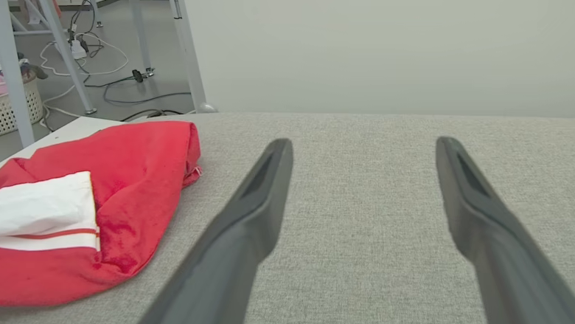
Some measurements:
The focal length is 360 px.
Question: So how far away from us is pixel <528, 32> in this picture? Roughly is fine.
Answer: about 54 centimetres

Question: So how far away from us is pixel <483, 36> in this picture? Roughly is fine.
Answer: about 56 centimetres

Question: So how far away from us is pixel <7, 279> in this picture? Roughly is fine.
Answer: about 27 centimetres

Question: So how far away from us is pixel <136, 156> in this picture? Roughly is fine.
Answer: about 33 centimetres

Question: So how far away from us is pixel <519, 164> in this picture? Roughly is fine.
Answer: about 33 centimetres

Question: So how far away from us is pixel <91, 147> in this picture? Roughly is fine.
Answer: about 34 centimetres

Question: Distance between pixel <7, 279> and pixel <483, 36> please
Roughly is fine.
Answer: about 67 centimetres

